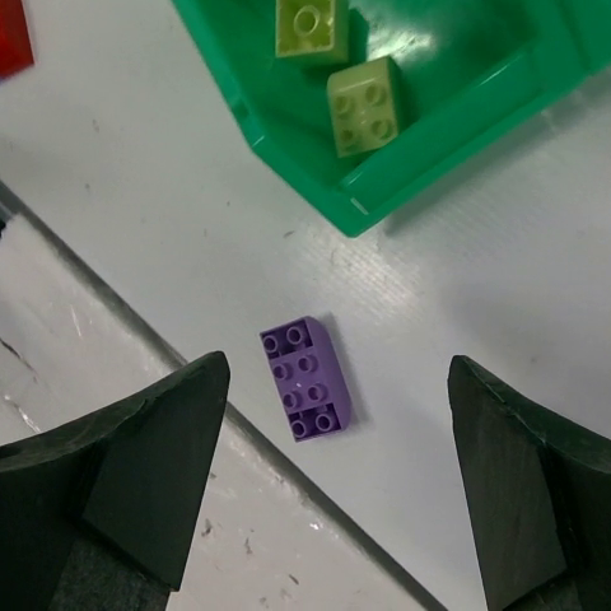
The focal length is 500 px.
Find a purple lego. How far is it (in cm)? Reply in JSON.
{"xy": [306, 368], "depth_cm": 26.9}
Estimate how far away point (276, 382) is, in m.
0.277
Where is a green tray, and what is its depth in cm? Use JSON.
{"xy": [498, 69], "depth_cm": 19.3}
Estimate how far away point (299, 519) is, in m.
0.298
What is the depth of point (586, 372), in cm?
23.3
